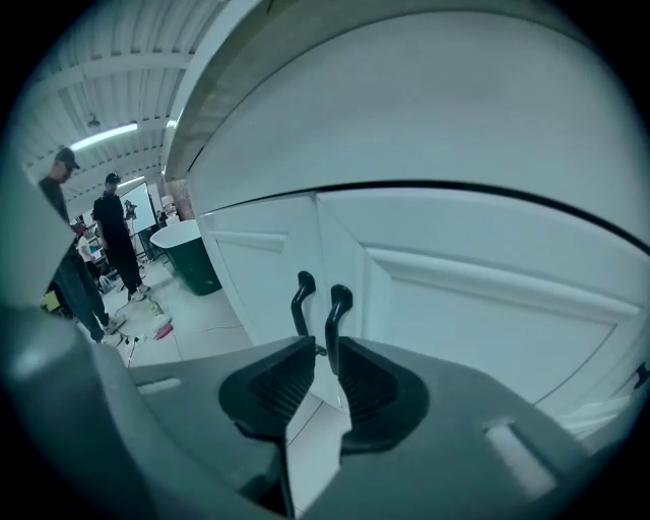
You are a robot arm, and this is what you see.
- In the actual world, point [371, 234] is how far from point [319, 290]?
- approx. 73 mm
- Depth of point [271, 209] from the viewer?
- approx. 114 mm
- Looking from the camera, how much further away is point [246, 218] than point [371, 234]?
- approx. 66 mm
